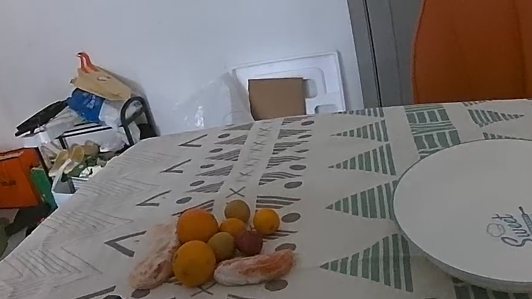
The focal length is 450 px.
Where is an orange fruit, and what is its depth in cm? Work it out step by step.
Pixel: (195, 261)
Edges: (194, 240), (194, 286)
Size in the image = 286 - 240 = 46 px
Physical size: about 3.9 cm
Distance = focal length * physical size / size in the image = 450 * 3.9 / 46 = 38.2 cm
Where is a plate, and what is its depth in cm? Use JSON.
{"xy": [508, 215], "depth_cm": 35.6}
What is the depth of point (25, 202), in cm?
239.2
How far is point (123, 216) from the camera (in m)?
0.515
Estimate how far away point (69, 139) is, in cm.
204.3
